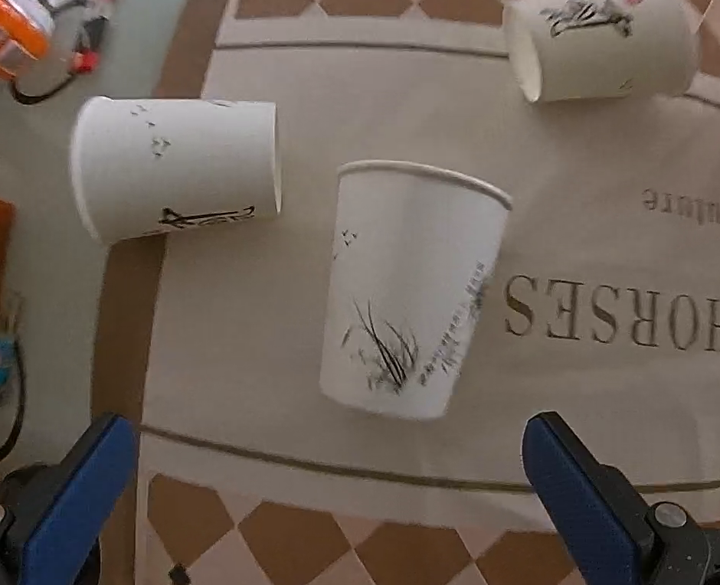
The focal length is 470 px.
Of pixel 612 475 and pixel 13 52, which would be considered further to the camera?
pixel 13 52

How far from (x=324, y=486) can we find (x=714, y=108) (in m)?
0.322

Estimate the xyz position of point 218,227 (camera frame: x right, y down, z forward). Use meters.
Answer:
(-0.074, -0.034, 0.237)

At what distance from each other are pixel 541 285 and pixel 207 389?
174 mm

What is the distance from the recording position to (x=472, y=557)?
0.203 meters

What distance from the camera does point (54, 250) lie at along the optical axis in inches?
9.78

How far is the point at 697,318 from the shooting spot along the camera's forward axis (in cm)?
20.7

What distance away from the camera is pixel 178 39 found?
0.848 feet

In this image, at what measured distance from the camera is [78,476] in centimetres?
8.3

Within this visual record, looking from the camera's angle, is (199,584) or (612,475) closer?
(612,475)

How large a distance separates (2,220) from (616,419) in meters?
0.386

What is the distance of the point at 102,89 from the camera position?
261 mm

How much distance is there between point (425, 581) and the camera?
20.3cm

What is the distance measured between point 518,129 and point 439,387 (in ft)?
0.478

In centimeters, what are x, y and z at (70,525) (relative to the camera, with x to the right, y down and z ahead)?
(-6.0, 5.0, 7.6)

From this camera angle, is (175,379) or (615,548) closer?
(615,548)

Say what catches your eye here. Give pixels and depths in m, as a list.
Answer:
- tablecloth [592, 247]: 0.218 m

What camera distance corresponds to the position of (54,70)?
0.269m
